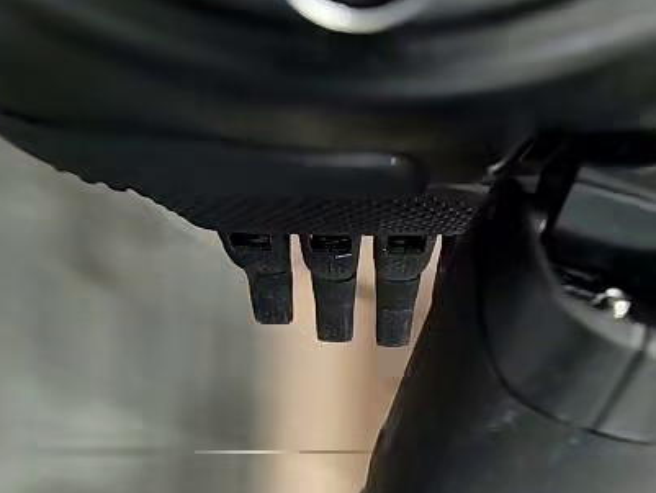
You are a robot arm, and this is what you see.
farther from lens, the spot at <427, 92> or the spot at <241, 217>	the spot at <241, 217>
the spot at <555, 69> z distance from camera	5 cm
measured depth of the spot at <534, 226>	5 cm
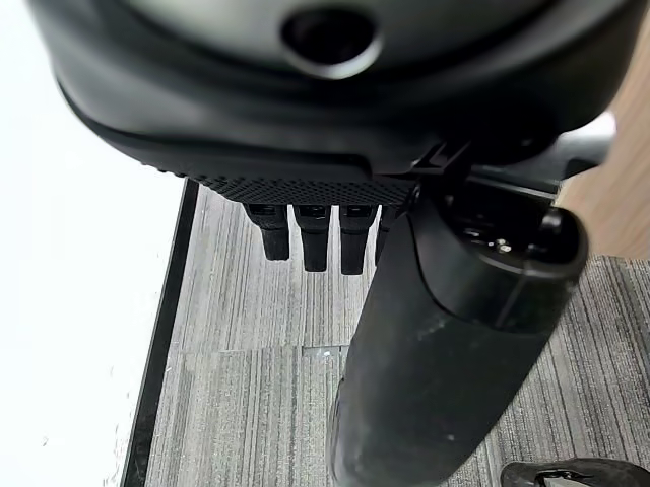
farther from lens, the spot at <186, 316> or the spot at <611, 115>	the spot at <186, 316>
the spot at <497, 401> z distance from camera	6 cm
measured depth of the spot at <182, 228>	82 cm
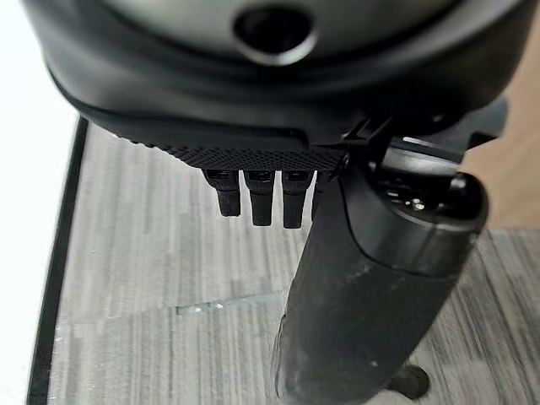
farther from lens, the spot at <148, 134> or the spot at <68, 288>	the spot at <68, 288>
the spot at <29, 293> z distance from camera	63 cm
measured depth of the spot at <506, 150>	30 cm
